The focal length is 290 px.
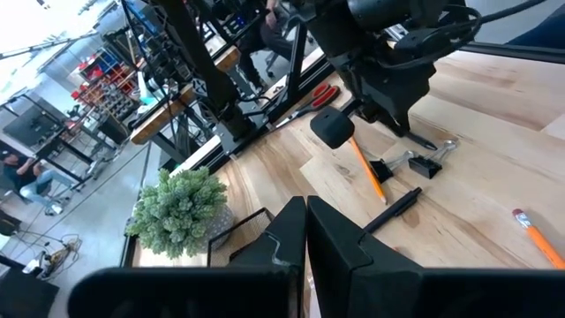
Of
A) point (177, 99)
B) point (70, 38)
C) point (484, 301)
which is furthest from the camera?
point (70, 38)

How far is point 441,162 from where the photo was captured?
13.27 inches

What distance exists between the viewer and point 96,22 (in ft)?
14.109

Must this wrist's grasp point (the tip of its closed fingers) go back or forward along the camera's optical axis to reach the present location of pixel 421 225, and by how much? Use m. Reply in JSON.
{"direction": "forward", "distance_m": 0.193}

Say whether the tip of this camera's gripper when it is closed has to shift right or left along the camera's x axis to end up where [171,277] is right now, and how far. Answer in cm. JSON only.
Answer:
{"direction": "left", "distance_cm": 2.4}

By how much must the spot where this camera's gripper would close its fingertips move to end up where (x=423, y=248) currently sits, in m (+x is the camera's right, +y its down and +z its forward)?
(0.130, 0.069, 0.176)

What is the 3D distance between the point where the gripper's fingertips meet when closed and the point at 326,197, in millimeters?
308

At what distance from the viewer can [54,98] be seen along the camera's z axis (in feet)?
14.294

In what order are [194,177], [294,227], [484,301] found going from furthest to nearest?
[194,177], [294,227], [484,301]

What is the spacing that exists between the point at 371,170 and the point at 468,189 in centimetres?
11.9

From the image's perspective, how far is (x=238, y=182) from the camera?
22.96 inches

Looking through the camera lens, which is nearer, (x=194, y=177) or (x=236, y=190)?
(x=194, y=177)

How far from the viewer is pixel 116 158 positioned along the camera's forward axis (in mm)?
5063

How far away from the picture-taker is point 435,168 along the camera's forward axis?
0.328 m

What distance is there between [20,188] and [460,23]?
5.784 metres

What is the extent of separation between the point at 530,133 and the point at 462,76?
146mm

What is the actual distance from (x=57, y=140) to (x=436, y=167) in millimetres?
5625

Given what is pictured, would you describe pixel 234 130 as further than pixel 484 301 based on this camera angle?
Yes

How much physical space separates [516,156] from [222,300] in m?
0.356

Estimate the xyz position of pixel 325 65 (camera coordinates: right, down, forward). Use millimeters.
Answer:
(95, -222, 662)

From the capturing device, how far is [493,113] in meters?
0.340

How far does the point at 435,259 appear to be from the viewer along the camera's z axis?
10.73 inches

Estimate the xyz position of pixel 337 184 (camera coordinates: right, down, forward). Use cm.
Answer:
(7.7, 3.3, 41.6)

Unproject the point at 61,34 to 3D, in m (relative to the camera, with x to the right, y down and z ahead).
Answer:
(-3.266, -1.864, 4.140)

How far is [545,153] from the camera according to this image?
0.277 m

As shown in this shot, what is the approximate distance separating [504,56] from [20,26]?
5.547m

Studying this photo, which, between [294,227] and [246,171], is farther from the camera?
[246,171]
